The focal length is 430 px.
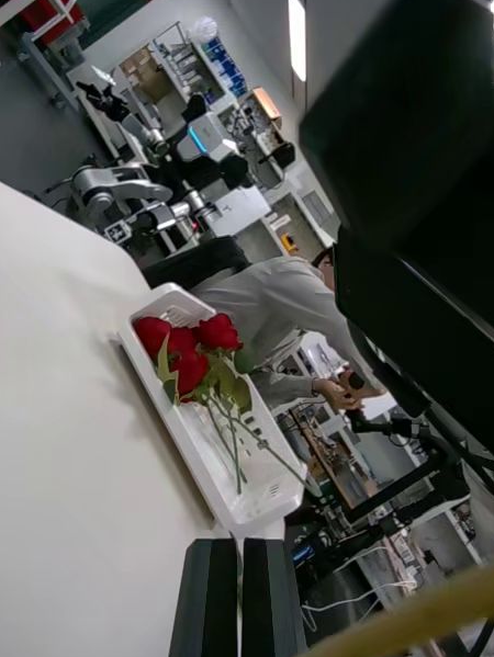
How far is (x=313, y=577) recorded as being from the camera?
1048 mm

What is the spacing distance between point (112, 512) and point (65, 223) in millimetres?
528

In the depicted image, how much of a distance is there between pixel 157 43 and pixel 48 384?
7294mm

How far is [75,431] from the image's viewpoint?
1.375 ft

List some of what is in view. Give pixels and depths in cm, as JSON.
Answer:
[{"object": "red flowers", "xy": [190, 342], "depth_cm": 75.1}]

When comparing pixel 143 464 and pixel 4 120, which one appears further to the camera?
pixel 4 120

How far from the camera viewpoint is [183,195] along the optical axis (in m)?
2.170

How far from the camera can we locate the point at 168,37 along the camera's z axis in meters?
6.264

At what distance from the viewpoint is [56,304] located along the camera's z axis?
0.537 meters

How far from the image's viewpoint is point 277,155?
19.747ft

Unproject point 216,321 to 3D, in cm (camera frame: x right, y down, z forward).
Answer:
(-5.5, -1.2, 78.3)

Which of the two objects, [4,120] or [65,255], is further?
[4,120]

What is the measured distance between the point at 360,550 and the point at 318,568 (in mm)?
114

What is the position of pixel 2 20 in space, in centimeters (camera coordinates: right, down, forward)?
(-199.6, -252.6, 351.2)

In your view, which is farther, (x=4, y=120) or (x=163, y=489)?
(x=4, y=120)

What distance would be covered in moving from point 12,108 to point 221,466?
12.934 ft

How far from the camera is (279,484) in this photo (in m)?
0.719

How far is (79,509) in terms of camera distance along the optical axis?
0.360 m
